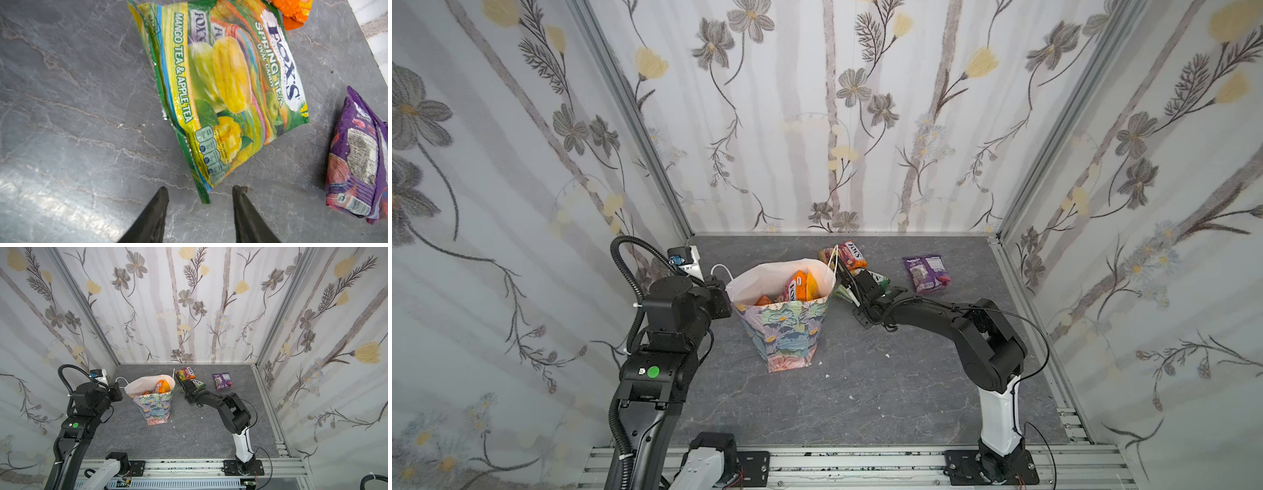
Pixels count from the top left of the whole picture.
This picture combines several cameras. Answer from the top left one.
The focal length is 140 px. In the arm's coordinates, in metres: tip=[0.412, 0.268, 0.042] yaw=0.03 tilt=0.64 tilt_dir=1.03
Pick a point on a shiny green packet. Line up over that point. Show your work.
Shiny green packet: at (226, 88)
Spot straight below the gripper: (196, 194)
Gap right in the picture ≈ 0.018 m
Gap up in the picture ≈ 0.069 m
Picture right, in the arm's axes = (cos(yaw), sin(yaw)) = (cos(0.03), sin(0.03)) = (1.000, 0.030)
Picture up, in the arm's axes = (-sin(yaw), cos(yaw)) = (-0.030, 1.000)
Move = gap right × picture right + gap up × picture up = 0.018 × (1.000, 0.030) + 0.069 × (-0.030, 1.000) = (0.016, 0.070) m
Target = tip + move = (0.412, 0.268) + (0.016, 0.070) = (0.428, 0.338) m
Distance to move = √(0.016² + 0.070²) = 0.072 m
Lined up before moving (within 0.02 m)? 0.072 ≥ 0.02, so no
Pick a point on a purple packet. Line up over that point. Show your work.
Purple packet: at (357, 164)
Spot straight below the gripper: (196, 194)
Gap right in the picture ≈ 0.214 m
Gap up in the picture ≈ 0.002 m
Picture right, in the arm's axes = (cos(yaw), sin(yaw)) = (cos(0.03), sin(0.03)) = (1.000, 0.030)
Picture up, in the arm's axes = (-sin(yaw), cos(yaw)) = (-0.030, 1.000)
Move = gap right × picture right + gap up × picture up = 0.214 × (1.000, 0.030) + 0.002 × (-0.030, 1.000) = (0.214, 0.008) m
Target = tip + move = (0.412, 0.268) + (0.214, 0.008) = (0.626, 0.276) m
Distance to move = √(0.214² + 0.008²) = 0.214 m
Lined up before moving (within 0.02 m)? 0.214 ≥ 0.02, so no
